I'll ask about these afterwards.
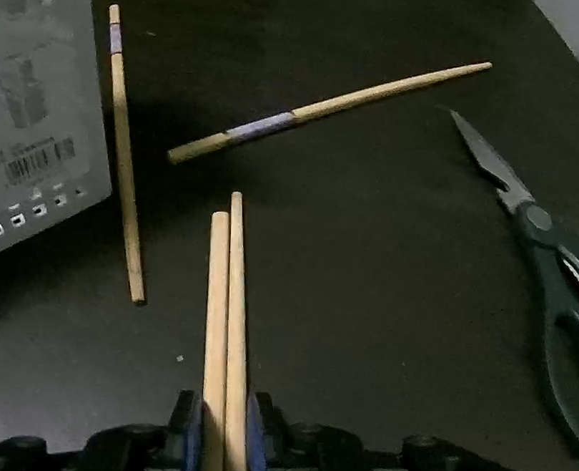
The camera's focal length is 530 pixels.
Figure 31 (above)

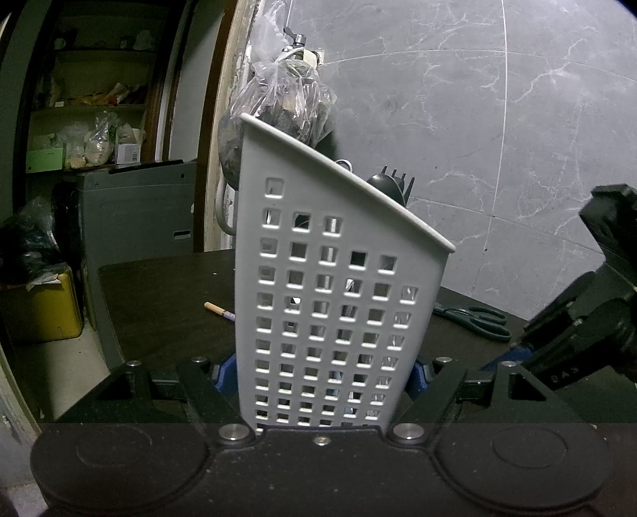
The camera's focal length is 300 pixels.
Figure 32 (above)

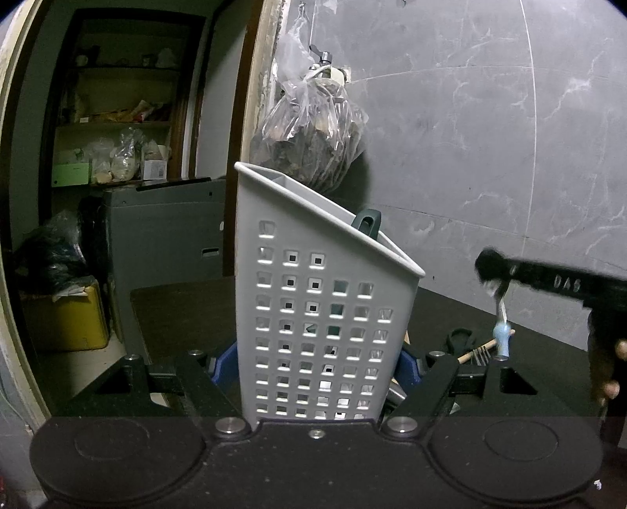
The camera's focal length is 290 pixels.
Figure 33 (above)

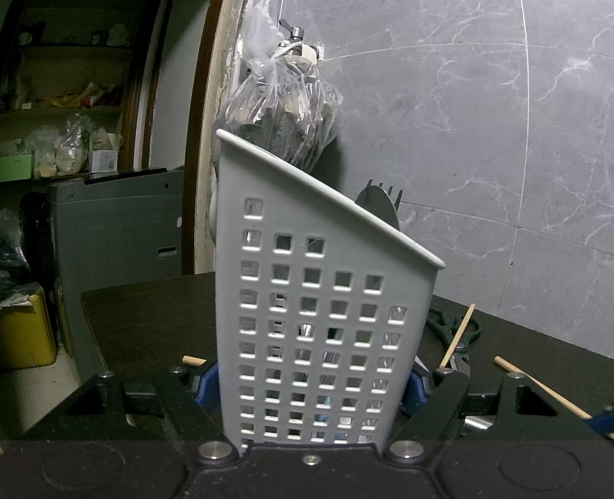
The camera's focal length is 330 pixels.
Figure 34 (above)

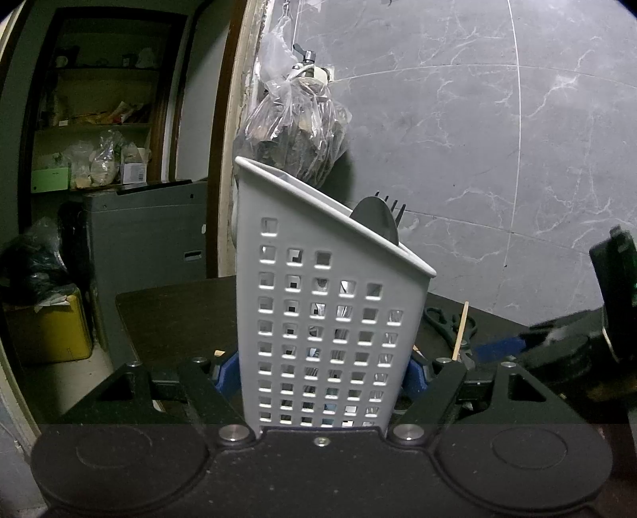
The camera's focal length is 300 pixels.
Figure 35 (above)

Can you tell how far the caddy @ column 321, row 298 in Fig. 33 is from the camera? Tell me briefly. Depth: 10.2 centimetres.
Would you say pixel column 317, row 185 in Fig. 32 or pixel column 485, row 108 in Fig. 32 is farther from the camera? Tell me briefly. Looks like pixel column 485, row 108 in Fig. 32.
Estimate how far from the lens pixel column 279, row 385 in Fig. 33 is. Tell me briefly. Maybe 11.1 centimetres.
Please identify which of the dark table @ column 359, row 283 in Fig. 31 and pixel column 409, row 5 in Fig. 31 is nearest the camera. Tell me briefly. The dark table @ column 359, row 283 in Fig. 31, it seems.
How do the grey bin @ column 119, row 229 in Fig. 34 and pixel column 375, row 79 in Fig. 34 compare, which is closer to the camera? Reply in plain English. Pixel column 375, row 79 in Fig. 34, by the look of it.
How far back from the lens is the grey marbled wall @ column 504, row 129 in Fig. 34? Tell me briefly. 40.4 centimetres, roughly.
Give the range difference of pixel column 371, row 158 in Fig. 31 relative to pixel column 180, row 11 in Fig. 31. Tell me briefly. Approximately -7.8 centimetres.
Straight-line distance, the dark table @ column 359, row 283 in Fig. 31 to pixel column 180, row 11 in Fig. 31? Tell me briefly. About 23.9 centimetres, straight-line.
